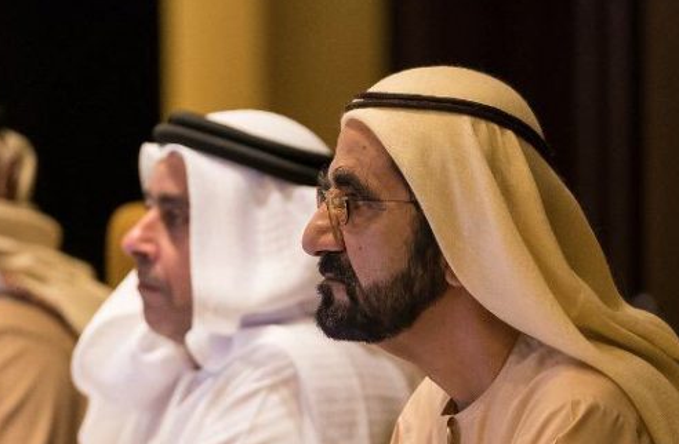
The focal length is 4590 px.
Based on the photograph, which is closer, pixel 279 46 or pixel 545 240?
pixel 545 240

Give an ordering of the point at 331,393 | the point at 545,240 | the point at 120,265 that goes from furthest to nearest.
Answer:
1. the point at 120,265
2. the point at 331,393
3. the point at 545,240

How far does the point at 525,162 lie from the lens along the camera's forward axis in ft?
19.4

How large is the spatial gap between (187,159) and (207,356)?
14.4 inches

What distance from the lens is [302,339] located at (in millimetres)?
7736

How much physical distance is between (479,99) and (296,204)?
208 cm

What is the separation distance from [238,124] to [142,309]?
1.50 ft

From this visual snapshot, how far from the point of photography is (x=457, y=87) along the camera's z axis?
601 cm

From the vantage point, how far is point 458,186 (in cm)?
593

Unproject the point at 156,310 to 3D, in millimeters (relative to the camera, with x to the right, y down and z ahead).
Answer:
(-328, 160, 8240)

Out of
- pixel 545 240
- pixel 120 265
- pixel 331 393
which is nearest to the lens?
pixel 545 240

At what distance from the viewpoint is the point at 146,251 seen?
26.9 feet

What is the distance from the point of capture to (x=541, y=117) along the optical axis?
35.7 ft

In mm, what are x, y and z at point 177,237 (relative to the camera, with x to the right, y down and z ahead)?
(-291, 28, 8227)

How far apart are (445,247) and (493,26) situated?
18.4 feet

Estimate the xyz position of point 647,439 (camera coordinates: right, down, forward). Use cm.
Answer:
(37, 26, 557)

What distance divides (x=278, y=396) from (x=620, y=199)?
2383 millimetres

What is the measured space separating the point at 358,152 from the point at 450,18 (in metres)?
5.38

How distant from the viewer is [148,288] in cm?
823

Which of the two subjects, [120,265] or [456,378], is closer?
[456,378]

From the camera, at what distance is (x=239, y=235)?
8017mm

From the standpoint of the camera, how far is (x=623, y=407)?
18.2 ft

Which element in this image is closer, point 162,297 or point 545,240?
point 545,240
